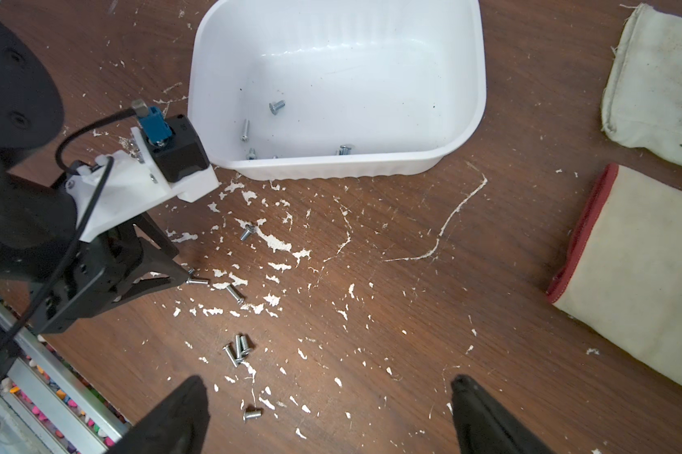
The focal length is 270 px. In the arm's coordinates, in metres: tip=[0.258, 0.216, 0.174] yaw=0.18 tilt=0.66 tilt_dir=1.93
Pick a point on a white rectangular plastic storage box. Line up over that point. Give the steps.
White rectangular plastic storage box: pixel (374, 68)
Where the gripper would land: (351, 329)
Error right in the image ≈ 0.027 m
Error up in the image ≈ 0.248 m
Image right, in the arm's axes = (cos(yaw), sin(yaw)) = (cos(0.18), sin(0.18)) = (0.984, 0.179)
Image up, in the arm's axes = (-sin(yaw), cos(yaw)) = (-0.179, 0.984)
Move = error right × image right + error up × image up = 0.027 × (0.984, 0.179) + 0.248 × (-0.179, 0.984) = (-0.018, 0.249) m
New position = tip + move = (0.258, 0.216) + (-0.018, 0.249) = (0.240, 0.465) m
Length of the move = √((-0.018)² + 0.249²) = 0.250 m
Lined up to begin with (within 0.02 m)? 0.250 ≥ 0.02, so no
